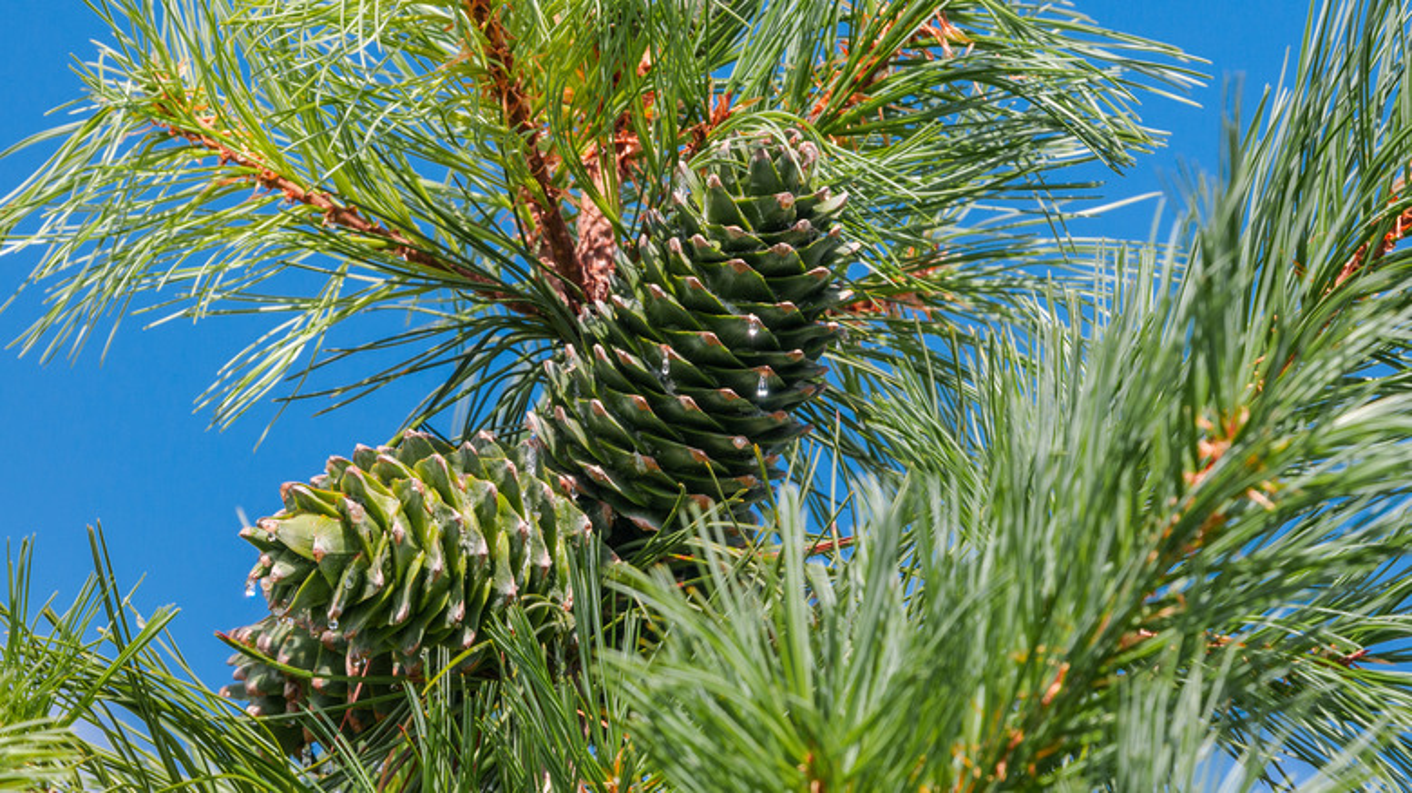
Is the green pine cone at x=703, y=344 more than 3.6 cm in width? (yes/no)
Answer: yes
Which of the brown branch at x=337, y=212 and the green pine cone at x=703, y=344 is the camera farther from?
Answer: brown branch
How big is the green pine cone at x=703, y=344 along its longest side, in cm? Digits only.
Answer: 12.6
